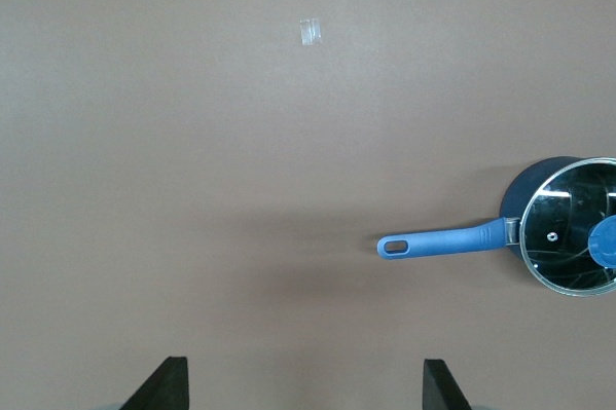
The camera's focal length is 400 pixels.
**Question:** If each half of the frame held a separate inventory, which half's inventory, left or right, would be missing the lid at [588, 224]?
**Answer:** Left

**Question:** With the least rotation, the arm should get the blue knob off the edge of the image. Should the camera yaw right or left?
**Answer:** Left

